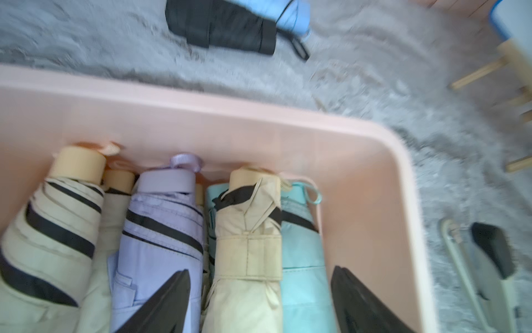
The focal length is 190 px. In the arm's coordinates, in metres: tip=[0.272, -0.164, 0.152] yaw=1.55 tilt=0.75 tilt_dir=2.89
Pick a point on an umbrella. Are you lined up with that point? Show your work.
Umbrella: pixel (244, 295)
Where the gripper would land if it went straight down: (248, 258)
Offset right in the image ~ -0.003 m
Offset up in the image ~ -0.023 m
Image right, in the arm's axes = (cos(yaw), sin(yaw)) = (cos(1.55), sin(1.55)) = (0.021, 1.000)
Image up, in the arm's axes = (-sin(yaw), cos(yaw)) = (-1.000, 0.021)
Move = offset right * image right + offset up * image up = -0.003 * (0.021, 1.000) + (-0.023) * (-1.000, 0.021) = (0.023, -0.003) m
Target = tip + move = (0.272, -0.164) + (0.023, -0.003) = (0.295, -0.167) m
Length of the move = sqrt(0.023**2 + (-0.003)**2) = 0.023 m
Lined up (within 0.02 m)? 0.023 >= 0.02, so no
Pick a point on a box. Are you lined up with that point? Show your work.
Box: pixel (58, 109)
Where the gripper would land if it went straight down: (248, 258)
Offset right in the image ~ -0.117 m
Offset up in the image ~ 0.085 m
Image right, in the arm's axes = (cos(yaw), sin(yaw)) = (cos(1.55), sin(1.55)) = (0.021, 1.000)
Image up, in the arm's axes = (-sin(yaw), cos(yaw)) = (-1.000, 0.021)
Move = offset right * image right + offset up * image up = -0.117 * (0.021, 1.000) + 0.085 * (-1.000, 0.021) = (-0.087, -0.115) m
Target = tip + move = (0.272, -0.164) + (-0.087, -0.115) = (0.185, -0.279) m
Length of the move = sqrt((-0.087)**2 + (-0.115)**2) = 0.144 m
Lined up (within 0.02 m)? 0.144 >= 0.02, so no
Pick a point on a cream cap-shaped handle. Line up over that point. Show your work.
Cream cap-shaped handle: pixel (78, 163)
Where the gripper would land if it went straight down: (248, 258)
Offset right in the image ~ -0.124 m
Offset up in the image ~ 0.064 m
Image right, in the arm's axes = (cos(yaw), sin(yaw)) = (cos(1.55), sin(1.55)) = (0.021, 1.000)
Image up, in the arm's axes = (-sin(yaw), cos(yaw)) = (-1.000, 0.021)
Move = offset right * image right + offset up * image up = -0.124 * (0.021, 1.000) + 0.064 * (-1.000, 0.021) = (-0.067, -0.123) m
Target = tip + move = (0.272, -0.164) + (-0.067, -0.123) = (0.205, -0.287) m
Length of the move = sqrt((-0.067)**2 + (-0.123)**2) = 0.140 m
Lined up before the move (within 0.02 m)? 0.140 >= 0.02, so no
